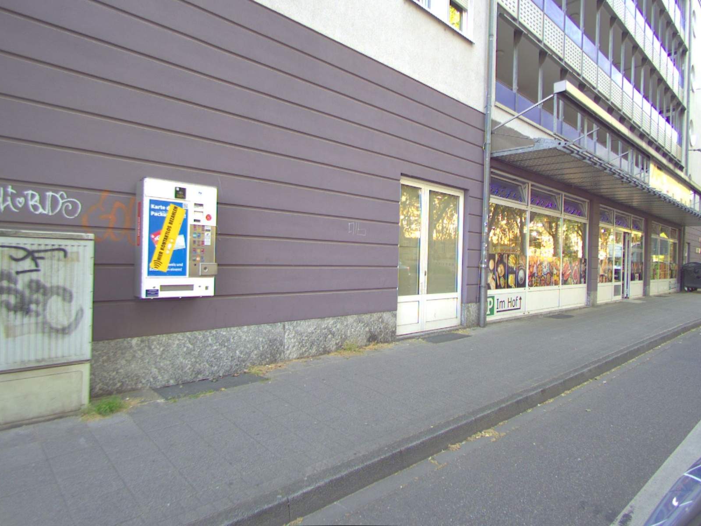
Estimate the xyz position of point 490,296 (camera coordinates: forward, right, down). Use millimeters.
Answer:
(8753, 2818, 634)

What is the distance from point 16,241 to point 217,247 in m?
1.73

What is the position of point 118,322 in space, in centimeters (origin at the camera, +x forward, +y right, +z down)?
(387, -207, 51)

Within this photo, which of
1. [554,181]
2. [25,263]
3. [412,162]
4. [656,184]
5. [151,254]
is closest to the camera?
[25,263]

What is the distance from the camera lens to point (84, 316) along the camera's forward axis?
3.42m

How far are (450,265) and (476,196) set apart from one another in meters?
1.36

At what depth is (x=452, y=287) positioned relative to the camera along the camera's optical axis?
7.84 meters

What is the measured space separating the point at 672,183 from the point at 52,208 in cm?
1601

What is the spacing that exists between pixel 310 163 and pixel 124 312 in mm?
2642

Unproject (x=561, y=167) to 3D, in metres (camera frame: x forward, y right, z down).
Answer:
(9.33, 4.52, -1.97)

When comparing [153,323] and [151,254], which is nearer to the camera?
[151,254]

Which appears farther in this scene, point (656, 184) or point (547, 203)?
point (547, 203)

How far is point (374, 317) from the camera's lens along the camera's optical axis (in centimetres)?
620

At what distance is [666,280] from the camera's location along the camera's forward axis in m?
19.2

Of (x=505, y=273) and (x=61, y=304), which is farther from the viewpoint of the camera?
(x=505, y=273)

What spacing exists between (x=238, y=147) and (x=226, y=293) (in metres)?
1.51

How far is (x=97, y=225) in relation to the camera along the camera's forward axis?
3.77 meters

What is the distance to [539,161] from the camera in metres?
8.84

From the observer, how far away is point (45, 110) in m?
3.48

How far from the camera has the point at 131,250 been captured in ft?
13.0

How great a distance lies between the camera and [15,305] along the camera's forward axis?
312 centimetres

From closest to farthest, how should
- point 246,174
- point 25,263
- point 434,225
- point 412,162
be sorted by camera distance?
1. point 25,263
2. point 246,174
3. point 412,162
4. point 434,225

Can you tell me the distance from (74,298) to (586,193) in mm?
12352
